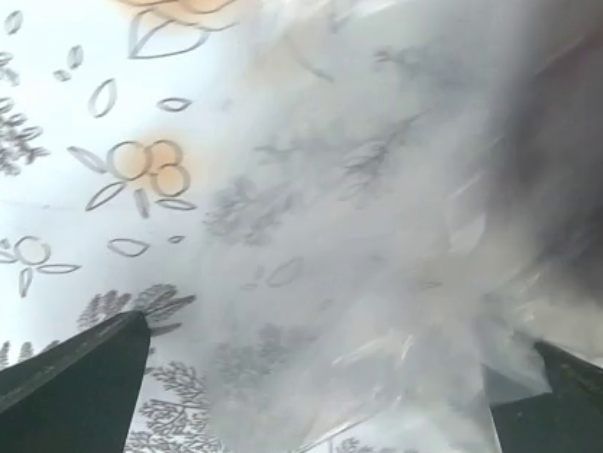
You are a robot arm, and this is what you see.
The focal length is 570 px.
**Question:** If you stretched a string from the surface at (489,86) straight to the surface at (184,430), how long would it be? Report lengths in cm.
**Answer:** About 12.9 cm

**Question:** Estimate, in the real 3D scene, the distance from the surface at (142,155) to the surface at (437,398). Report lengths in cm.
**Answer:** About 10.5 cm

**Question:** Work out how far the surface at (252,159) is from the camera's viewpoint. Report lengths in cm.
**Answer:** About 12.7 cm

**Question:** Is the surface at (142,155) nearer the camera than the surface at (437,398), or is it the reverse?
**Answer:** The surface at (142,155)

